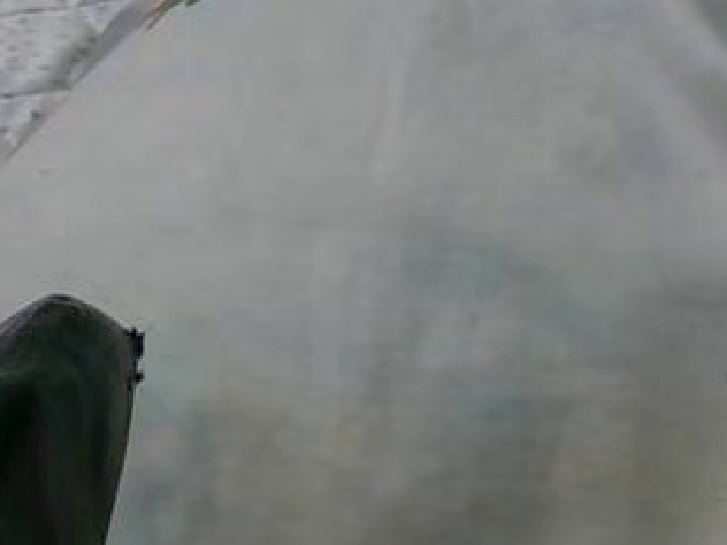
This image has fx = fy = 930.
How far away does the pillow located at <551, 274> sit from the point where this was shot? 146 mm
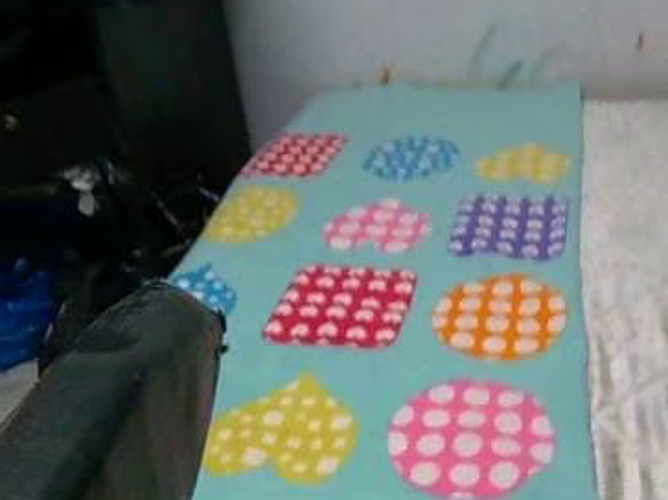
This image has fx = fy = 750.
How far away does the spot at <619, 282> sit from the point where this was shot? 751 mm
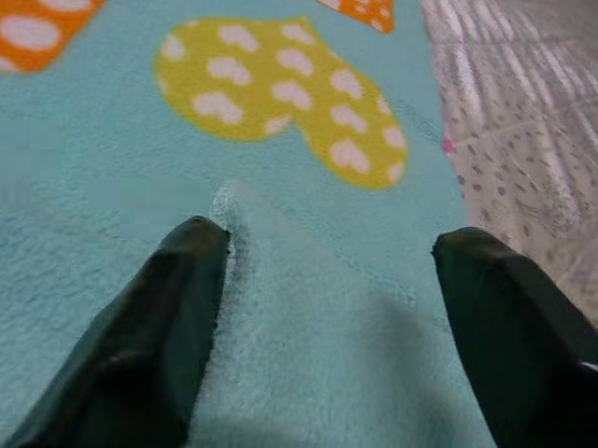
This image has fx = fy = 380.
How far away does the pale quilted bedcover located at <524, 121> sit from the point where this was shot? 313 mm
